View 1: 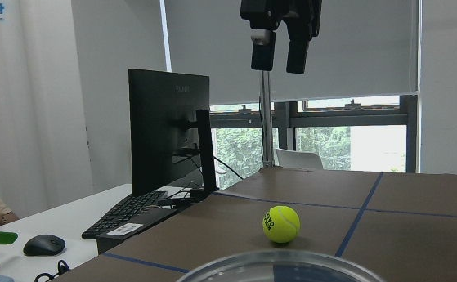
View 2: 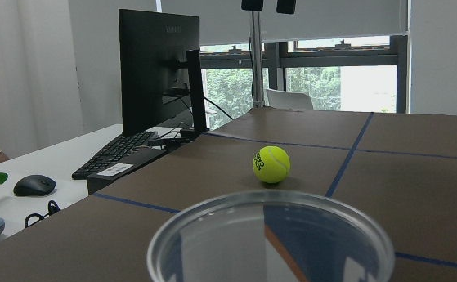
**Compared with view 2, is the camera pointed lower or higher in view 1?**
higher

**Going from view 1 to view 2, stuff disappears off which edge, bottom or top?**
top

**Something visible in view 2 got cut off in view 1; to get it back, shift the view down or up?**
down

